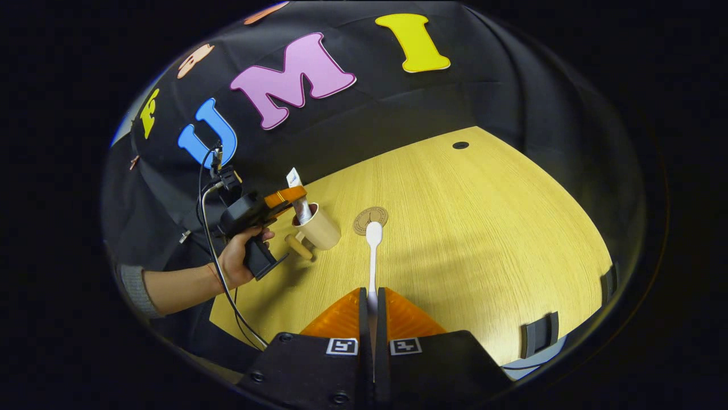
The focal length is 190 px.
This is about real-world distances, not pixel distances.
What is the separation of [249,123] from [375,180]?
0.50 meters

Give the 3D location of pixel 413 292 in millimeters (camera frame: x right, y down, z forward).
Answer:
(74, 144, 249)

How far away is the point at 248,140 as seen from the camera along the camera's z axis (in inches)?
20.84

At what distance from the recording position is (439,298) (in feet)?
0.72

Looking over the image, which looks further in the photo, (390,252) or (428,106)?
(428,106)

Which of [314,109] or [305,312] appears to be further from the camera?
[314,109]

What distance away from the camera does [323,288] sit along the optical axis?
33.2 cm

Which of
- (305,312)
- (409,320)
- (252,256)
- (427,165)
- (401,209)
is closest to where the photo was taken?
(409,320)

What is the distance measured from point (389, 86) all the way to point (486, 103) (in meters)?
0.37

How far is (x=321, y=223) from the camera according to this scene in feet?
1.25

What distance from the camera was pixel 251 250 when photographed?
24.3 centimetres

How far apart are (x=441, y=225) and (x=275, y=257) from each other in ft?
1.53

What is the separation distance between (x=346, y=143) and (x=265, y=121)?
310mm

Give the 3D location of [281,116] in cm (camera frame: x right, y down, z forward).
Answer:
(-27.8, -35.3, 48.6)

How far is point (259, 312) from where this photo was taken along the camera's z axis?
34.6 cm

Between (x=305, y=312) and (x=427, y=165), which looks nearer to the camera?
(x=305, y=312)

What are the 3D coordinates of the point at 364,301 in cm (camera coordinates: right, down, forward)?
(0.0, 7.0, 11.0)

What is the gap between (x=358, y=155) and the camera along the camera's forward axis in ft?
2.19

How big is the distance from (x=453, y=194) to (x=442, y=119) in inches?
14.99

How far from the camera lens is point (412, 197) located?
41.9 cm

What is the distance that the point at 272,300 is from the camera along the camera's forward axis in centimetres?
36.0

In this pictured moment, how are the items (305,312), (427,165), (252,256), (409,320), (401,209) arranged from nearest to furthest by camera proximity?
(409,320), (252,256), (305,312), (401,209), (427,165)

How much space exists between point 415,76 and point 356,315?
25.57 inches
